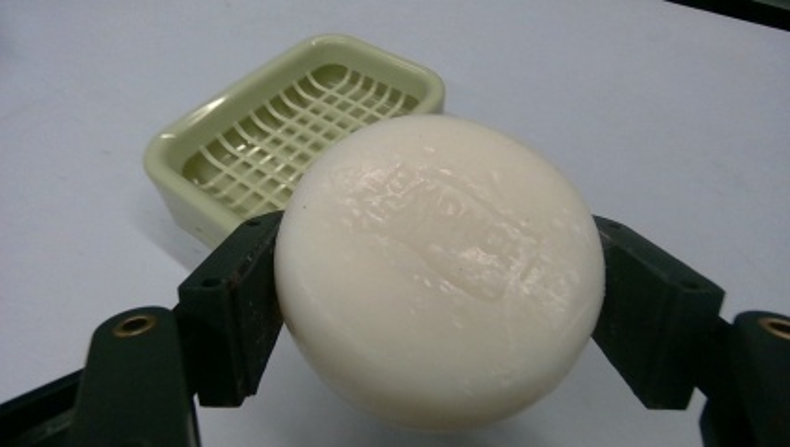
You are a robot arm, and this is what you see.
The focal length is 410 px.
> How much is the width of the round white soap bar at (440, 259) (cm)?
5.8cm
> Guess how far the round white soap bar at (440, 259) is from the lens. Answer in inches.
2.8in
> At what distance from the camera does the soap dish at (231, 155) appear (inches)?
7.2in
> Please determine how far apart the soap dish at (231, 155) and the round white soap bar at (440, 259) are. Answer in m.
0.142m
